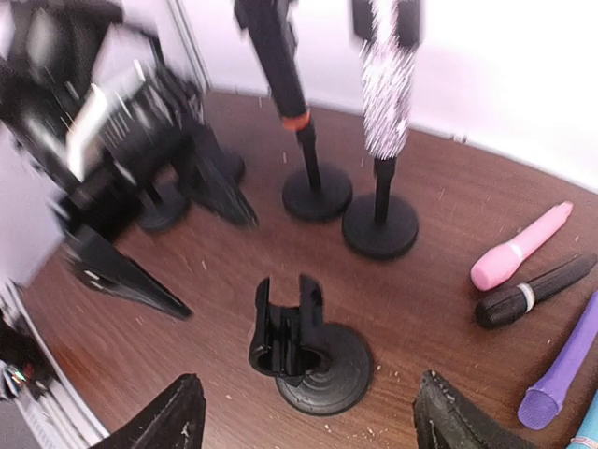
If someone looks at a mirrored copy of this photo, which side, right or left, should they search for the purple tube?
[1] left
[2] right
1
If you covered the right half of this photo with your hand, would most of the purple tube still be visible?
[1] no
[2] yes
1
